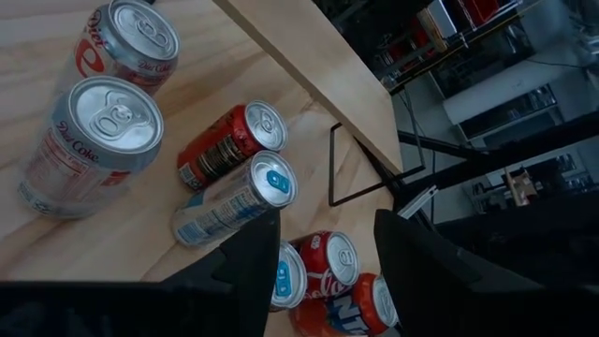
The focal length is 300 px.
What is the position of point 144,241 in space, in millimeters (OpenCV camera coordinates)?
(-150, 68, 287)

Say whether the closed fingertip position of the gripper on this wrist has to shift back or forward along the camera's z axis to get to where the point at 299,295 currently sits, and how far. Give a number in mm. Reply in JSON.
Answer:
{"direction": "forward", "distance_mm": 116}

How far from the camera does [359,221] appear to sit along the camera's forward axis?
0.610 metres

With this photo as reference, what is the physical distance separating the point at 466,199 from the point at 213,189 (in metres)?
5.588

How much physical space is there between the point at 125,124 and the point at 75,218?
0.121 meters

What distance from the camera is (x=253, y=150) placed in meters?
0.283

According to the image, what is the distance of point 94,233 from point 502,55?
4933 mm

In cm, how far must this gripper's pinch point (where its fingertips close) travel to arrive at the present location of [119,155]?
14.2

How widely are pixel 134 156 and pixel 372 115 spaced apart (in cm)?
36.1

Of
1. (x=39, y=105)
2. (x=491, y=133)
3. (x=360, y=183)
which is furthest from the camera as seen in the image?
(x=491, y=133)

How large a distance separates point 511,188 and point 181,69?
496.7 cm

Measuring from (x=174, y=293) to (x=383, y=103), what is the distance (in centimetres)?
54.4

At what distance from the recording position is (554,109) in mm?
3851

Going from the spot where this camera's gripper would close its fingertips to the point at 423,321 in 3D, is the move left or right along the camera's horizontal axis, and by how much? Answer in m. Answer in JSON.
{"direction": "right", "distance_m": 0.020}

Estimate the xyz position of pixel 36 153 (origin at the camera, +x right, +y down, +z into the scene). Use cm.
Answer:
(-16.8, -1.1, 18.9)

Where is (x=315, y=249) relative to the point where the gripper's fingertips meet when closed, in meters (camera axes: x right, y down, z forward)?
(0.004, 0.058, 0.189)

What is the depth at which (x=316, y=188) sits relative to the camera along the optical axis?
0.542m

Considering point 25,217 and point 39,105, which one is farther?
point 39,105

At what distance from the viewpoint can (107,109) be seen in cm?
18.3

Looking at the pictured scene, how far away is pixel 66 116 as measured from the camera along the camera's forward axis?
16.8 centimetres

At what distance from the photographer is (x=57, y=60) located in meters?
0.291

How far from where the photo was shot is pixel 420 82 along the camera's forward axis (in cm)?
453.0

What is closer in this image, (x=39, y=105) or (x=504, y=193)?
(x=39, y=105)

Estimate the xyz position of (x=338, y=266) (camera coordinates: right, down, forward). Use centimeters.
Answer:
(3.6, 9.3, 29.7)

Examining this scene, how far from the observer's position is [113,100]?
0.619 feet

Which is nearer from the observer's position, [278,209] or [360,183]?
[278,209]

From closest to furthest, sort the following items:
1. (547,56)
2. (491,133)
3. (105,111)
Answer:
1. (105,111)
2. (547,56)
3. (491,133)
